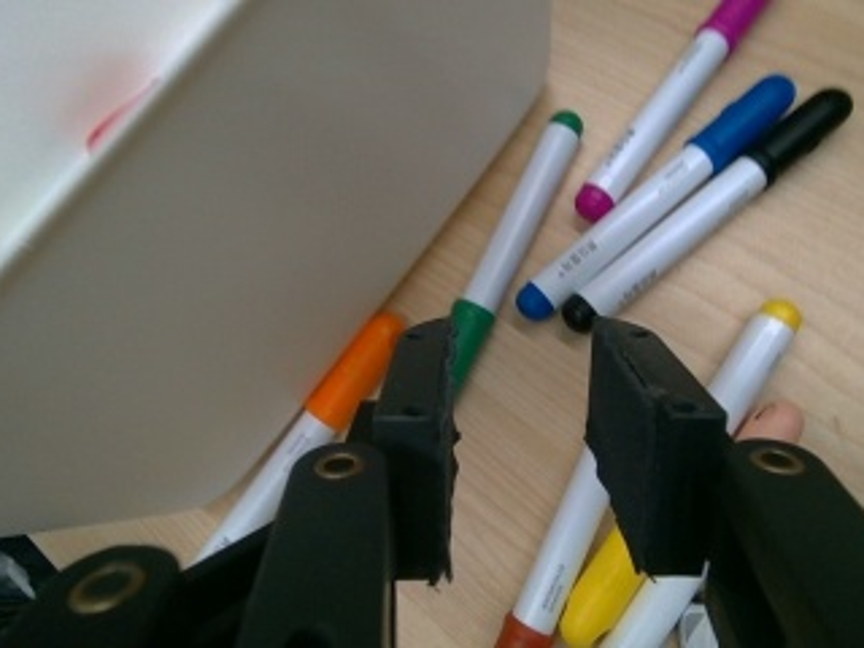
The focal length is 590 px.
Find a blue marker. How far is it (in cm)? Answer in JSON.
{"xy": [743, 120], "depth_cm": 21.9}
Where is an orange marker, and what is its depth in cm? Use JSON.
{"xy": [352, 382], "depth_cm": 21.7}
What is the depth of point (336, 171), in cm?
15.0
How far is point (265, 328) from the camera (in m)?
0.166
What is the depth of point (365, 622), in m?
0.048
